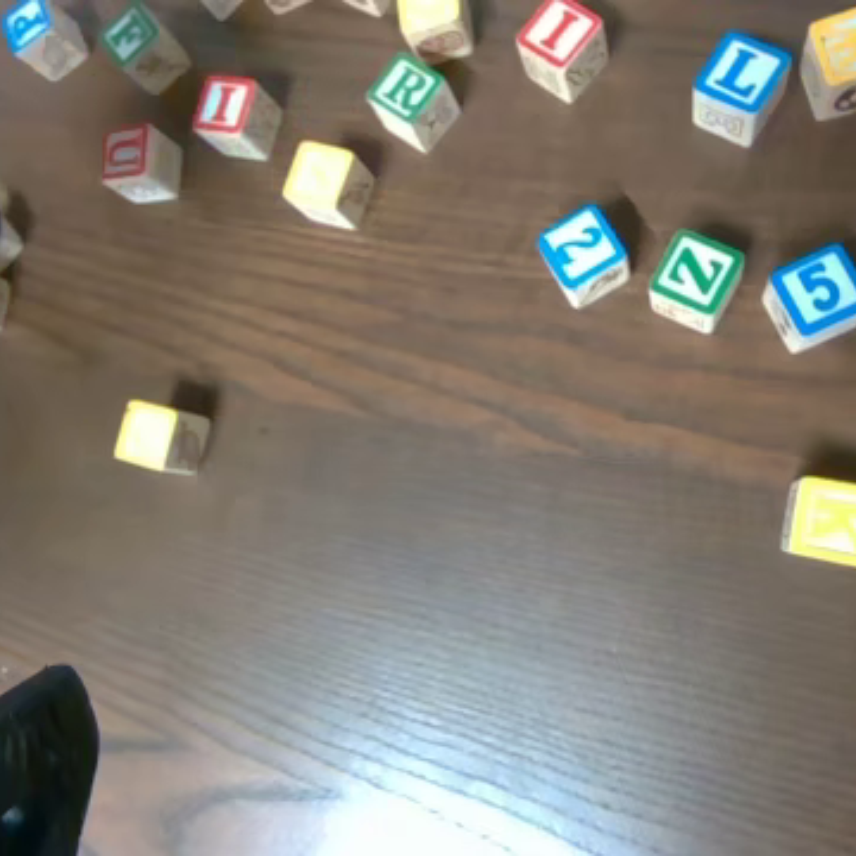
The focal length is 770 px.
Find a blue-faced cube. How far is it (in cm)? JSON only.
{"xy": [740, 82], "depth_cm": 32.6}
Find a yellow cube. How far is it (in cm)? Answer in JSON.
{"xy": [835, 510], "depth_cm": 29.3}
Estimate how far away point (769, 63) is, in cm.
32.3
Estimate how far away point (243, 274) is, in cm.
41.5
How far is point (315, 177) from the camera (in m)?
0.38
